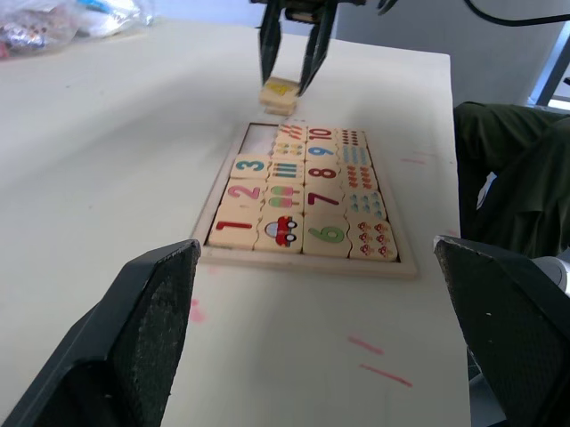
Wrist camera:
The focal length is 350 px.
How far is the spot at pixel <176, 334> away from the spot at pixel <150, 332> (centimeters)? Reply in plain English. Measured in 3D, the distance from the spot at pixel <176, 334> to the spot at pixel <150, 332> is 1.6 centimeters.
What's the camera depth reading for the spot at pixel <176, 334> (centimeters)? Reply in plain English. Relative to the camera, the spot at pixel <176, 334> sits at a depth of 8.1 centimeters.
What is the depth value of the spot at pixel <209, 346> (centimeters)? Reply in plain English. The spot at pixel <209, 346> is at a depth of 15.3 centimeters.
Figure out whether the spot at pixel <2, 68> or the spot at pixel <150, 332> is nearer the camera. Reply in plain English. Looking at the spot at pixel <150, 332> and the spot at pixel <2, 68>, what sits nearer the lens is the spot at pixel <150, 332>.
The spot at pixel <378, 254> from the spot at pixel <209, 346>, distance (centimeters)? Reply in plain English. Going straight from the spot at pixel <378, 254> to the spot at pixel <209, 346> covers 10.6 centimeters.
